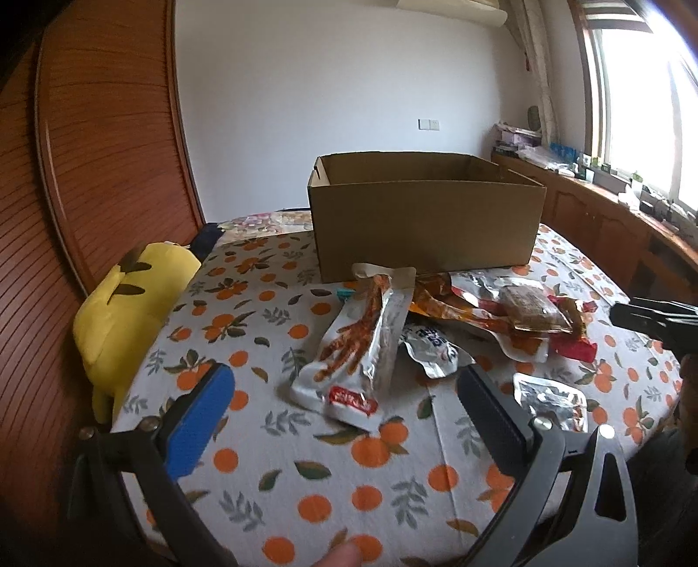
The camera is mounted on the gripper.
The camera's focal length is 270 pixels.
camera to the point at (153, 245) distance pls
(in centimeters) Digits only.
50.6
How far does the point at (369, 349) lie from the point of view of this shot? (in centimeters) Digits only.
21.3
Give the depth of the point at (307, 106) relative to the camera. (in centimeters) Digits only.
158.8
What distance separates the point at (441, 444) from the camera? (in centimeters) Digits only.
15.8
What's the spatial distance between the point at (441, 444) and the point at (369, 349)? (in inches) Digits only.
3.7
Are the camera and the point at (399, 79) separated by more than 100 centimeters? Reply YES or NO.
YES
